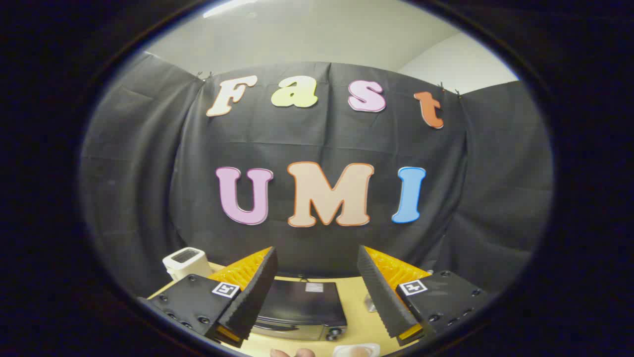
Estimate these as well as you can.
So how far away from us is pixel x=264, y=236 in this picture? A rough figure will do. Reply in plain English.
Estimated at 66 cm.
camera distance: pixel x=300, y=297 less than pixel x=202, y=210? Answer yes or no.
Yes
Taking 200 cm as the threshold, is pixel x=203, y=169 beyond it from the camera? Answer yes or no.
No
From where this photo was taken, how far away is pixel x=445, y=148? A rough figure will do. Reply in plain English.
67 cm from the camera.
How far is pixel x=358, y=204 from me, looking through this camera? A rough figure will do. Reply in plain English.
It's about 66 cm away.
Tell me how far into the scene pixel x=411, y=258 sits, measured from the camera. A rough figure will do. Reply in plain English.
That's 70 cm.
